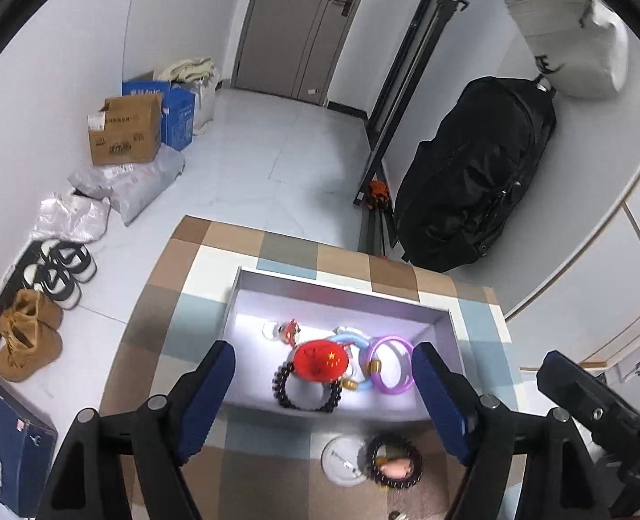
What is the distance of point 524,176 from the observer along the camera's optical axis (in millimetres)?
365

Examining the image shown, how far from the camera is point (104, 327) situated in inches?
21.14

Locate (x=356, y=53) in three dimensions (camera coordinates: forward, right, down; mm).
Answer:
(1762, 291, -1695)

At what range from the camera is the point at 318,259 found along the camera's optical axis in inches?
12.09

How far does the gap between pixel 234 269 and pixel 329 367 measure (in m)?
0.135

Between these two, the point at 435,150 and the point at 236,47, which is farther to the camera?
the point at 236,47

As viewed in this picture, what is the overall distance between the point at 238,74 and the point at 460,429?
260.6 cm

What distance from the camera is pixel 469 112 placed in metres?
0.419

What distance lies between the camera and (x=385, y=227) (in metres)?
1.099

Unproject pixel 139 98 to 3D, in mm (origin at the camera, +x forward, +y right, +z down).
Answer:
(709, -651, -598)

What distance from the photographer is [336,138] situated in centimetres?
167.5

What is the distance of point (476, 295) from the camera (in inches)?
13.49

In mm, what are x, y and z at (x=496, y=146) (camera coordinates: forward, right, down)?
(357, 289, -192)

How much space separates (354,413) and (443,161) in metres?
0.480

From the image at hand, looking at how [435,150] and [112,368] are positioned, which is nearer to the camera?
[112,368]

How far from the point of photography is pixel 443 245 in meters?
0.506

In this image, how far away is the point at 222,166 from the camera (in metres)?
1.122

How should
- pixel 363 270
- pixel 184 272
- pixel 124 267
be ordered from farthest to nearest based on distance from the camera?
pixel 124 267
pixel 363 270
pixel 184 272

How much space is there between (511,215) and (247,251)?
0.506 metres

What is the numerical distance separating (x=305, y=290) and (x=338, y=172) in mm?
1243

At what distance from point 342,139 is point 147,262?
56.40 inches

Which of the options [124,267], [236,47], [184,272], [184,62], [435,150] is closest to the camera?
[184,272]

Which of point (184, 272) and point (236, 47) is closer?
point (184, 272)
